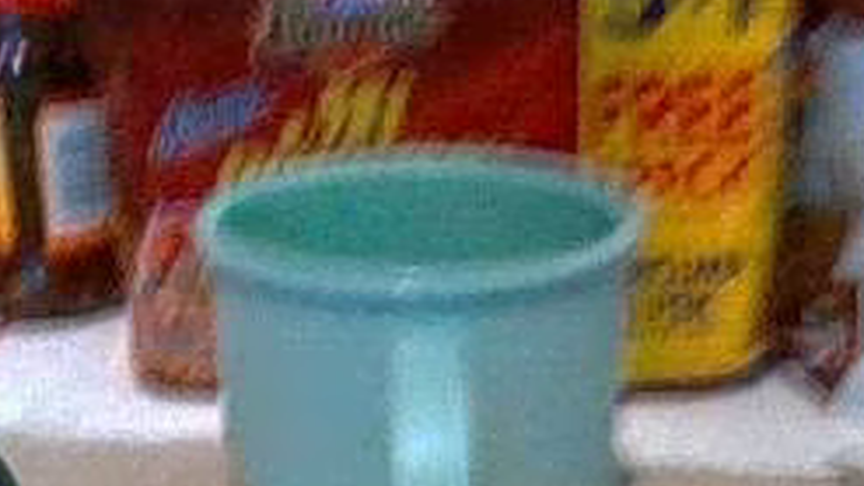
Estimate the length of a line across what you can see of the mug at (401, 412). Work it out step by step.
True size ≈ 7.3 cm
Edges: (225, 412), (617, 412)
Size in pixels = 617 - 225 = 392 px
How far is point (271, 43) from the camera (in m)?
0.35
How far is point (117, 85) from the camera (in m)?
0.37
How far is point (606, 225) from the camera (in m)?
0.27
